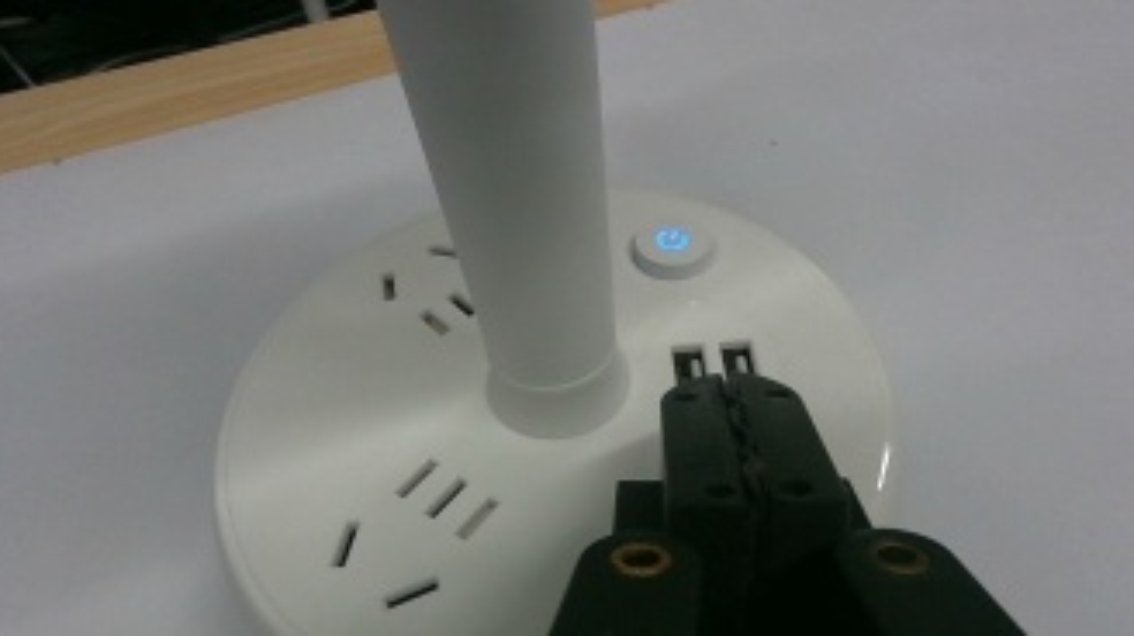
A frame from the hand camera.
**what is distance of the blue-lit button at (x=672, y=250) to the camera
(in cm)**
14.7 centimetres

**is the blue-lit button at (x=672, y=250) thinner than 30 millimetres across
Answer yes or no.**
Yes

